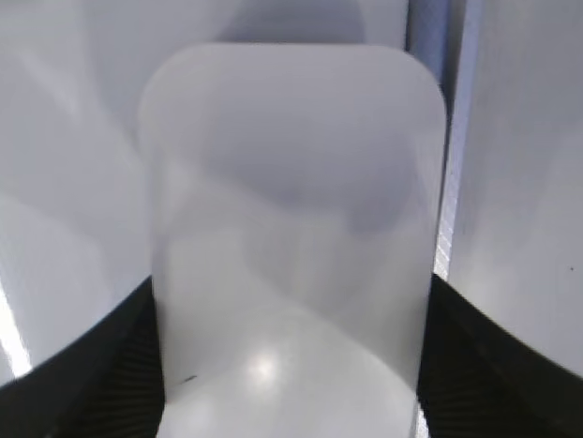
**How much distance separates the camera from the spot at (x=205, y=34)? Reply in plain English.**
Maybe 119 mm.

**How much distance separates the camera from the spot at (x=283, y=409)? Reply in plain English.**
Maybe 110 mm.

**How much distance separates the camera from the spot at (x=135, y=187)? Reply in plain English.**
Maybe 137 mm.

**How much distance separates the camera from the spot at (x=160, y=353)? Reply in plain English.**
Maybe 104 mm.

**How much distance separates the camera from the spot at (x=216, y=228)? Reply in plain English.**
Maybe 96 mm.

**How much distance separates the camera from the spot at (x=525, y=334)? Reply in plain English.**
Maybe 186 mm.

